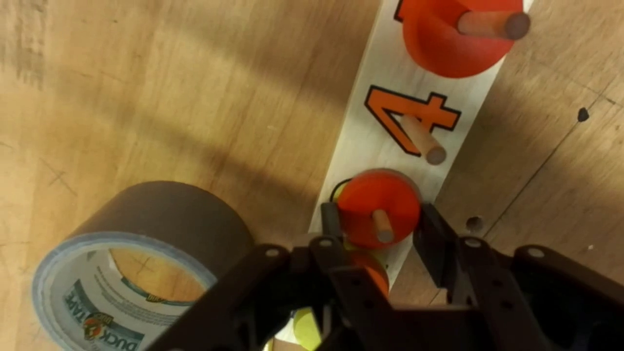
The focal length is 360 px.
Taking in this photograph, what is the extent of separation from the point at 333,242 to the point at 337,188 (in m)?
0.060

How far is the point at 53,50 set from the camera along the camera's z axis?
159 mm

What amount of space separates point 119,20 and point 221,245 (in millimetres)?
107

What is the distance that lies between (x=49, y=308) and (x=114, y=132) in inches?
3.36

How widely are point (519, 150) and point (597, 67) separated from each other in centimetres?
4.5

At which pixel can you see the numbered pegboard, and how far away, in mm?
(353, 131), 170 mm

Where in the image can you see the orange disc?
(376, 271)

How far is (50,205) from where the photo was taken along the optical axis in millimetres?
194

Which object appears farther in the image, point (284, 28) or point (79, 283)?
point (79, 283)

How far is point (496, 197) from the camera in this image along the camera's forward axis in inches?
7.17

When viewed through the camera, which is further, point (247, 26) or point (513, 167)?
point (513, 167)

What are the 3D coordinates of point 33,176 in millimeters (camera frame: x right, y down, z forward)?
(-146, -1, 186)

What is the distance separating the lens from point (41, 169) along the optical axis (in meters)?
0.185

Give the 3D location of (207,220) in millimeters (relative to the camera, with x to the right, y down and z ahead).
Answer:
(-51, 20, 171)

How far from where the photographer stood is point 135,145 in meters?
0.177

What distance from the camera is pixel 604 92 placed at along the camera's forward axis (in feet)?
0.518

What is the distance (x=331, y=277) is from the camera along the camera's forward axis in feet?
0.323

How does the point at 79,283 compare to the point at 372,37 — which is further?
the point at 79,283

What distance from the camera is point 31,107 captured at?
0.559 ft
